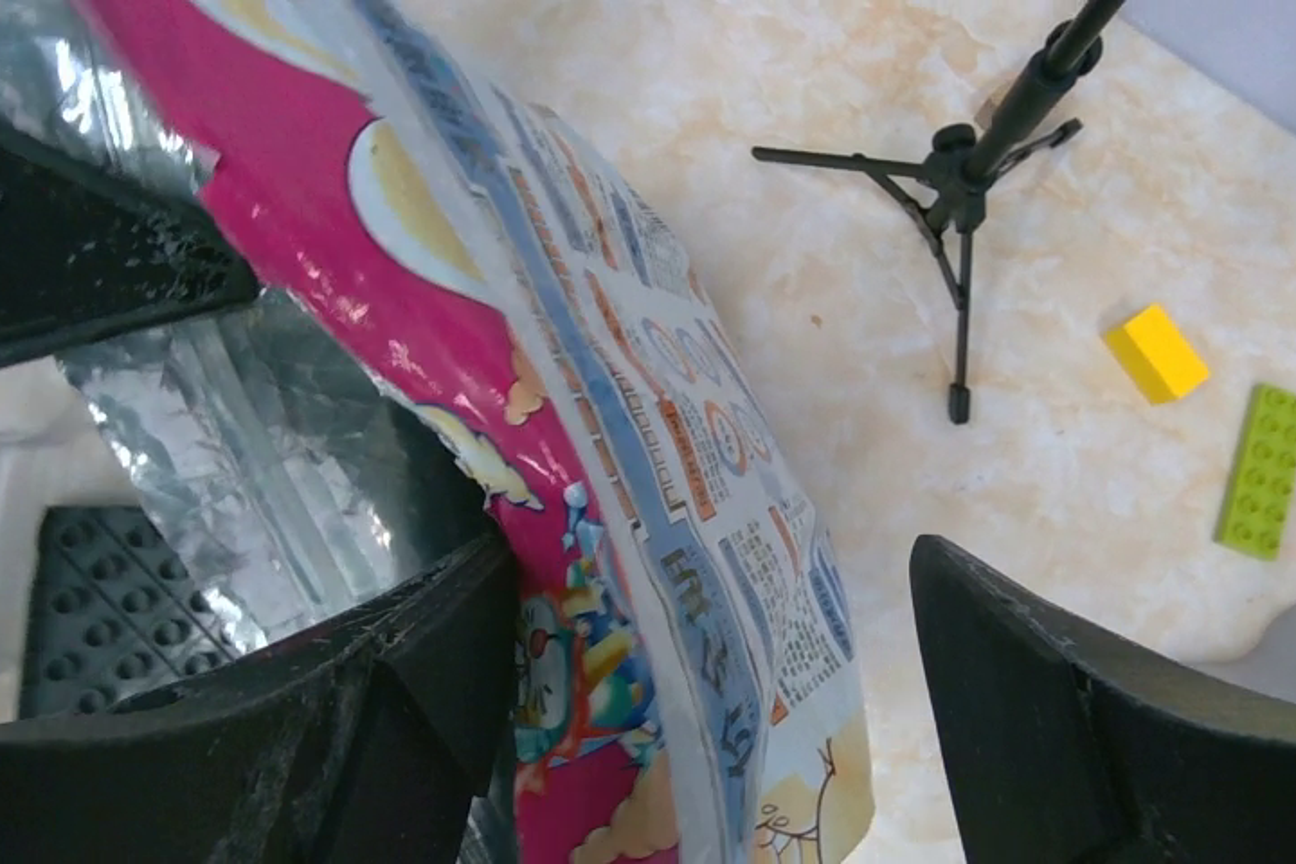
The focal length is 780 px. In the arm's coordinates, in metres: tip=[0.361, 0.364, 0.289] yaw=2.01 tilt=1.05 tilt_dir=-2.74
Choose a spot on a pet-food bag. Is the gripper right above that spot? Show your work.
Pet-food bag: at (411, 198)
Spot straight below the gripper: (685, 565)
Error right in the picture ≈ -0.051 m
Error up in the picture ≈ 0.055 m
Picture right, in the arm's axes = (cos(yaw), sin(yaw)) = (cos(2.01), sin(2.01)) = (-0.425, 0.905)
Picture up, in the arm's axes = (-sin(yaw), cos(yaw)) = (-0.905, -0.425)
Move = error right * picture right + error up * picture up = -0.051 * (-0.425, 0.905) + 0.055 * (-0.905, -0.425) = (-0.028, -0.070) m
Target = tip + move = (0.361, 0.364) + (-0.028, -0.070) = (0.333, 0.294) m
Length of the move = sqrt((-0.028)^2 + (-0.070)^2) = 0.075 m
Lined up (within 0.02 m)? 0.075 >= 0.02, so no
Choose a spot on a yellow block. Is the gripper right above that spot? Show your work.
Yellow block: at (1154, 351)
Spot straight below the gripper: (685, 565)
Error right in the picture ≈ 0.253 m
Error up in the picture ≈ 0.116 m
Picture right, in the arm's axes = (cos(yaw), sin(yaw)) = (cos(2.01), sin(2.01)) = (-0.425, 0.905)
Picture up, in the arm's axes = (-sin(yaw), cos(yaw)) = (-0.905, -0.425)
Move = error right * picture right + error up * picture up = 0.253 * (-0.425, 0.905) + 0.116 * (-0.905, -0.425) = (-0.213, 0.180) m
Target = tip + move = (0.361, 0.364) + (-0.213, 0.180) = (0.148, 0.544) m
Length of the move = sqrt((-0.213)^2 + 0.180^2) = 0.279 m
Lined up (within 0.02 m)? 0.279 >= 0.02, so no
